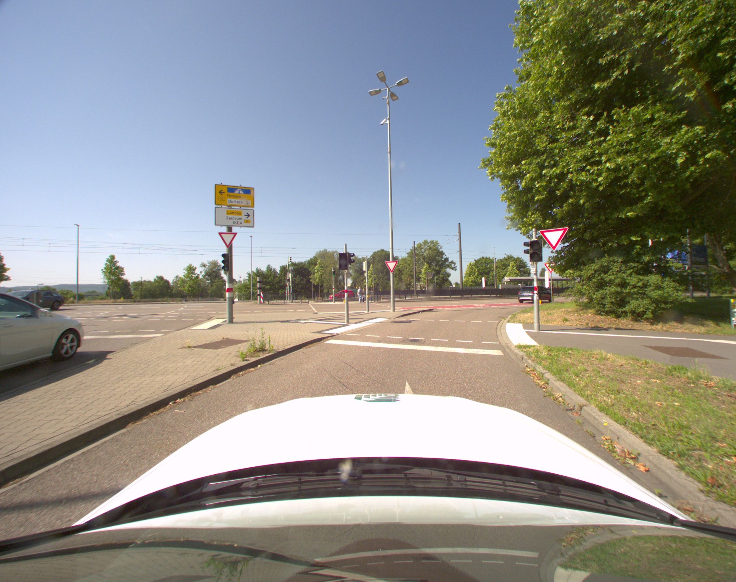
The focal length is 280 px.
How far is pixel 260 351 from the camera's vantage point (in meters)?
6.33

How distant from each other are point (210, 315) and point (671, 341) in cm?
1923

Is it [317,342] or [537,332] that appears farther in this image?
[537,332]

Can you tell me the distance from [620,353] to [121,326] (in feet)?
55.3

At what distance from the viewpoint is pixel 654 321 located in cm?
1055

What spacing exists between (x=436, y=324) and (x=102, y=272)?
5799 centimetres

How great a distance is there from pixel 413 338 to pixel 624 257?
9.85 metres

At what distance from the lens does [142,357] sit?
583 cm

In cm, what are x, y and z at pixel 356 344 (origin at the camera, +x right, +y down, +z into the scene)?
(-46, 149, 752)

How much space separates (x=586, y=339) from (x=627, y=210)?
18.9 feet

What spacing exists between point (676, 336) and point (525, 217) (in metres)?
6.81

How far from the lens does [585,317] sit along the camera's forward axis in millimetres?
11634

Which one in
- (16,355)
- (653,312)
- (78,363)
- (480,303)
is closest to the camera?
(16,355)

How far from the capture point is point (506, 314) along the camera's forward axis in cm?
1516

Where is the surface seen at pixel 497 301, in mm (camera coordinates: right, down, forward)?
(11903, 1156, 26321)

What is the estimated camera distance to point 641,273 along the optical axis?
11.1 meters

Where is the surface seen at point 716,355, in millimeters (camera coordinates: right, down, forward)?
(7244, 1377, 5815)

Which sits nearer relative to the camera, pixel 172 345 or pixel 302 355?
pixel 302 355

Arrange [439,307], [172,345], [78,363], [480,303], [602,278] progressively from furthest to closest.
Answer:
[480,303] → [439,307] → [602,278] → [172,345] → [78,363]

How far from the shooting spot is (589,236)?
479 inches

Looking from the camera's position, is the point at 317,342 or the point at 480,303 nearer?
the point at 317,342

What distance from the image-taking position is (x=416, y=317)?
47.1 ft

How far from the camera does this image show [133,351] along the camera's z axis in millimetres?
6314
